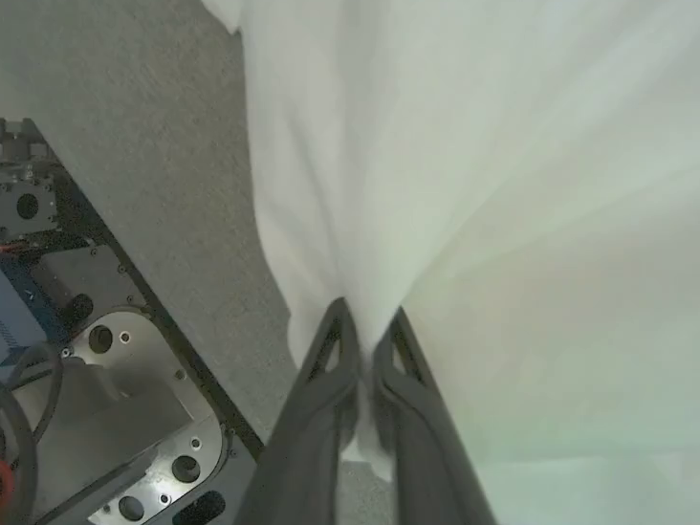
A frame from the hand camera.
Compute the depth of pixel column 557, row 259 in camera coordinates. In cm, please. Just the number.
14.7
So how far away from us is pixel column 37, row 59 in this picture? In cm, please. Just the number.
18.7
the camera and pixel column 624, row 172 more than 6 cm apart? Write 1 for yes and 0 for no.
1
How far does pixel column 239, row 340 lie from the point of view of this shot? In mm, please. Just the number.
172
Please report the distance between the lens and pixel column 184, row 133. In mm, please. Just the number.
168
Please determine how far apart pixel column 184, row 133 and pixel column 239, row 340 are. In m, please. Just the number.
0.078
